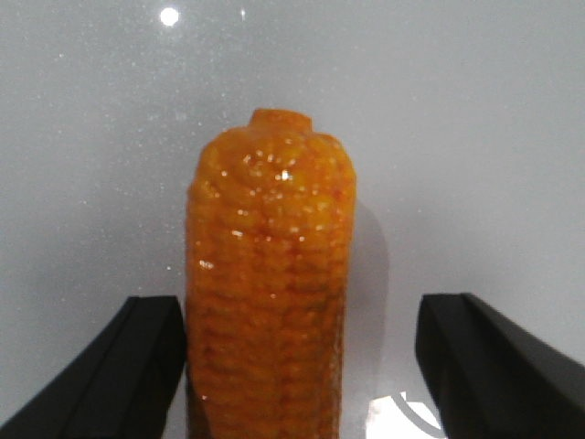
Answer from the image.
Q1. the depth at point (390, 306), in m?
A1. Approx. 0.147 metres.

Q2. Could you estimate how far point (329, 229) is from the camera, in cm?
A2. Approx. 10.8 centimetres.

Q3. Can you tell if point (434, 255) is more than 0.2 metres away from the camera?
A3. Nope.

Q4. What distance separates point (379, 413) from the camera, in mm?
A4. Approx. 145 millimetres.

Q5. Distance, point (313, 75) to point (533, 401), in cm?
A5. Approx. 11.4 centimetres.

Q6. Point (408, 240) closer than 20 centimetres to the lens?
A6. Yep.

